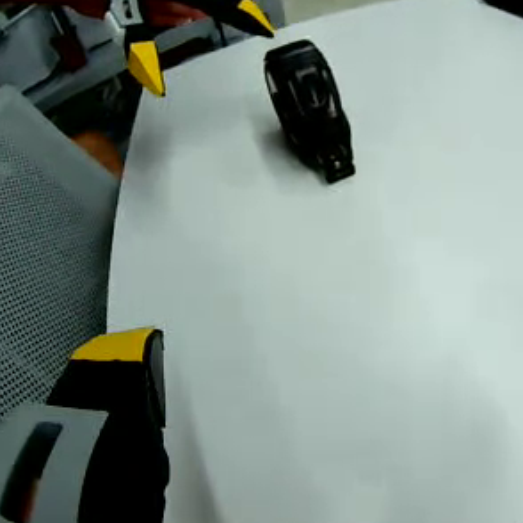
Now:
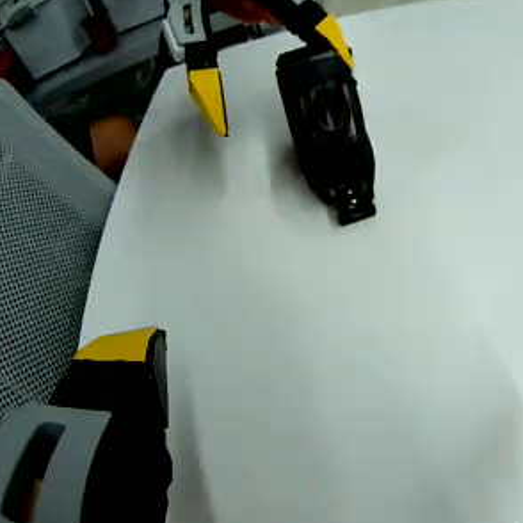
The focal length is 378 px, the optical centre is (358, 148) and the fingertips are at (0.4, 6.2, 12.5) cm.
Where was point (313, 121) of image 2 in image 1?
[301, 100]
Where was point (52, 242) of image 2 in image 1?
[67, 235]
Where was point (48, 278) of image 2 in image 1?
[68, 268]
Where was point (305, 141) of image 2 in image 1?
[292, 118]
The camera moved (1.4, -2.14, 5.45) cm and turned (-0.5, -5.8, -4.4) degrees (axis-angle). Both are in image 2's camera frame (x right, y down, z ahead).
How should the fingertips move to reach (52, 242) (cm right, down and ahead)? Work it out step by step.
Same point in image 1: (67, 235)
Lens distortion: too large to triangulate
Depth ≈ 21.8 cm
Right of the camera ≈ -24.1 cm
Down from the camera ≈ 7.4 cm
Offset = (right, down, depth) − fingertips = (-24.1, 7.4, 21.8) − (0.4, 6.2, 12.5) = (-24.5, 1.2, 9.3) cm
Between the fingers? no
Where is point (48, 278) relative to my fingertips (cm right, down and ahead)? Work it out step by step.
Same point in image 1: (68, 268)
Lens distortion: too large to triangulate
Depth ≈ 19.7 cm
Right of the camera ≈ -22.9 cm
Down from the camera ≈ 9.6 cm
Offset = (right, down, depth) − fingertips = (-22.9, 9.6, 19.7) − (0.4, 6.2, 12.5) = (-23.3, 3.4, 7.2) cm
Between the fingers? no
